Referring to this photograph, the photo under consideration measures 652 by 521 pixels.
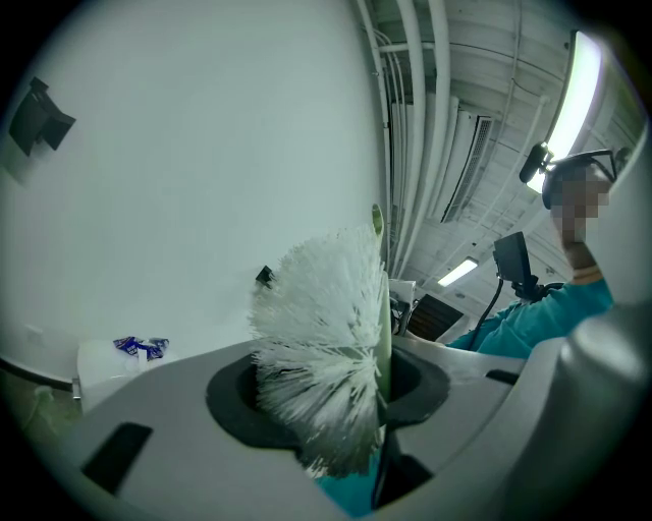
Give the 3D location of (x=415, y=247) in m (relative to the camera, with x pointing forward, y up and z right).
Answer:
(2.757, 0.237, 1.768)

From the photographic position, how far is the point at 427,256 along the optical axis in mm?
2718

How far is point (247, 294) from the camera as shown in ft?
2.558

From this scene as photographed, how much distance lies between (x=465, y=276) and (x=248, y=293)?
126.58 inches

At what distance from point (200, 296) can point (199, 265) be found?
157 mm

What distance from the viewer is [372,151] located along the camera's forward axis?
1113 mm

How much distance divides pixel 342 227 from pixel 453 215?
1.379 meters

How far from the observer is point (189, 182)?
0.378 m

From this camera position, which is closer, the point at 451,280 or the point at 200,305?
the point at 200,305

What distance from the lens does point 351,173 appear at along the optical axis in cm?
105.0

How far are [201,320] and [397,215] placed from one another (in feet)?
7.521

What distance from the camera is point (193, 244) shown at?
474 mm

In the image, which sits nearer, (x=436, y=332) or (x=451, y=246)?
(x=451, y=246)

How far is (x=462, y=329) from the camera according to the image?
3.129 meters

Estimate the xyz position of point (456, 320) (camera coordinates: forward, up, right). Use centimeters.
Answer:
(322.8, -162.7, 355.1)

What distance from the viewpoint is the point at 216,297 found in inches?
25.10

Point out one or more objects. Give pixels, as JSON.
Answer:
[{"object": "bristles", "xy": [321, 325]}]

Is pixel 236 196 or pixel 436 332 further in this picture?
pixel 436 332
